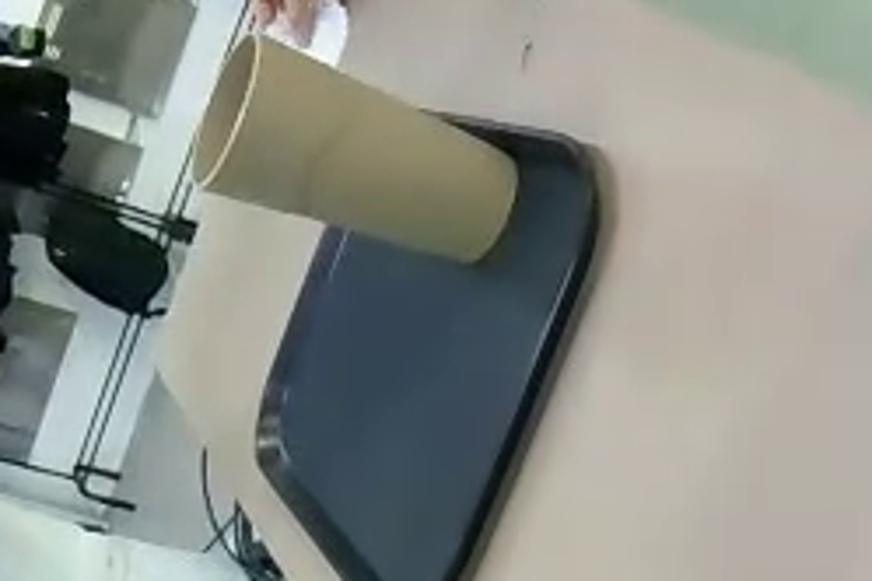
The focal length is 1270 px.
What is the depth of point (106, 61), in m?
4.248
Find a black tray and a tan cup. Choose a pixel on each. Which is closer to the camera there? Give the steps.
Black tray: at (411, 372), depth ≈ 72.0 cm
Tan cup: at (302, 138), depth ≈ 60.4 cm
Compare the depths: 60.4 < 72.0
Closer to the camera: tan cup
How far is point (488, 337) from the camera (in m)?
0.648
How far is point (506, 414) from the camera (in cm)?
60.7
